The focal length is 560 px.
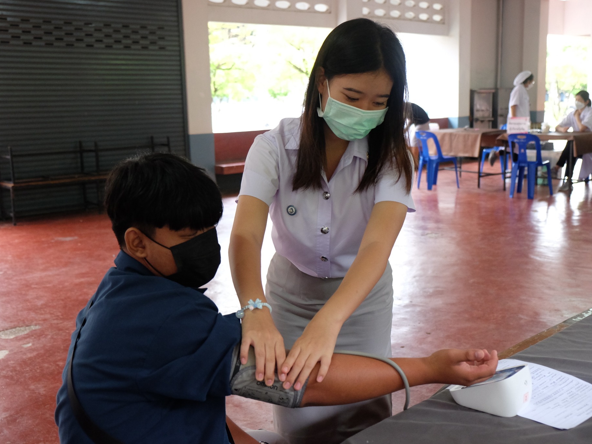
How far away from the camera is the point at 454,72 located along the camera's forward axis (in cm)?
1038

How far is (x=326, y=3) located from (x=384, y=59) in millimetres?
7651

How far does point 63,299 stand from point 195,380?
9.63 ft

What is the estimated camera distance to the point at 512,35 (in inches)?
426

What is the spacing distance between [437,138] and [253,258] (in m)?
6.72

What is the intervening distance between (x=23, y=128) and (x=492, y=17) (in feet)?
28.7

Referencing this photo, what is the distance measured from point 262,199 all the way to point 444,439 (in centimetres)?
63

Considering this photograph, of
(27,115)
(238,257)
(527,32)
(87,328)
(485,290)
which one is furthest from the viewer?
(527,32)

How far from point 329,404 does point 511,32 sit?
37.2ft

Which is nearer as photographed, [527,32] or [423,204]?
[423,204]

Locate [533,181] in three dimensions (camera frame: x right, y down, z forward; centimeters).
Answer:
(272, -46, 646)

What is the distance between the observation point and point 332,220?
4.44 feet

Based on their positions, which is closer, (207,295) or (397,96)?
(397,96)

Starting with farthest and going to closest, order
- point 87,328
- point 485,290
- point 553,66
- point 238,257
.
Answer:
point 553,66, point 485,290, point 238,257, point 87,328

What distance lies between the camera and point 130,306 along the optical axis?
0.86 meters

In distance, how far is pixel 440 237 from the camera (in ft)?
15.9

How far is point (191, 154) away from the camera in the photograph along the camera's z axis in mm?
7266

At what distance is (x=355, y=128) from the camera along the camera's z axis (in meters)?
1.30

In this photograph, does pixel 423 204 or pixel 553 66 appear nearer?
pixel 423 204

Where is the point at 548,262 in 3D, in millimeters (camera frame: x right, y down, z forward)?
(1789, 286, 4000)

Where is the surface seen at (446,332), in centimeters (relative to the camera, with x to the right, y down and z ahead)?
(76, 56, 286)

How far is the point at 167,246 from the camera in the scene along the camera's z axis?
93 cm

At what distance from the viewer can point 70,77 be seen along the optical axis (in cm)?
621
